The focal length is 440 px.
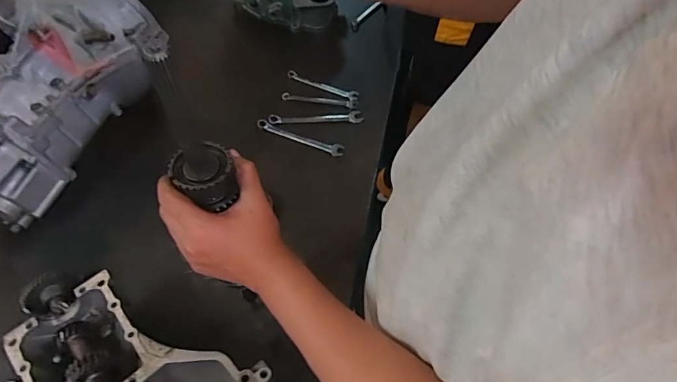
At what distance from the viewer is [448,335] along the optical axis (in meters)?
0.30

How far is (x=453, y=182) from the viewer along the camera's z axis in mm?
259

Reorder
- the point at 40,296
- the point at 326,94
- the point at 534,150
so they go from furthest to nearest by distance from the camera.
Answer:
1. the point at 326,94
2. the point at 40,296
3. the point at 534,150

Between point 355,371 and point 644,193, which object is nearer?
point 644,193

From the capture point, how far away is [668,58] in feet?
0.51

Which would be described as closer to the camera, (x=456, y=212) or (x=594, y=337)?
(x=594, y=337)

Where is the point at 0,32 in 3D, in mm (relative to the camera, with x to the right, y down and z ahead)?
(-623, -293, 825)

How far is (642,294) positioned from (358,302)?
618mm

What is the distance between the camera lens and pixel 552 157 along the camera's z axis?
0.19 m

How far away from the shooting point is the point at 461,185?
0.839 ft

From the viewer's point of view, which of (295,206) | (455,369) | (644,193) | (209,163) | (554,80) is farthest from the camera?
(295,206)

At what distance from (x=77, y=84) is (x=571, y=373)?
820 millimetres

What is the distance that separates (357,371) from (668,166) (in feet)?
0.87

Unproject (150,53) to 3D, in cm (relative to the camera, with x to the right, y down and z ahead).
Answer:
(-13.0, -9.5, 30.7)

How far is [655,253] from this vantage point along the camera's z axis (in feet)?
0.49

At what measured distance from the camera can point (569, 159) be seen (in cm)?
18.3

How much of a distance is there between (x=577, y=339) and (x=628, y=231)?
0.05 meters

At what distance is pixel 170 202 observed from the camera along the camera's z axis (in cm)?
40.2

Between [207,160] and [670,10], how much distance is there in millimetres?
360

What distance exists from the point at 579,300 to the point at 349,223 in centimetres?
62.4

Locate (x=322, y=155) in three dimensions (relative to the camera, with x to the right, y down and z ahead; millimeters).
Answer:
(-31, -70, 862)

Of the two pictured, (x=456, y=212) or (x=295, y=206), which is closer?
(x=456, y=212)

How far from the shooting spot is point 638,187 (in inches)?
5.99
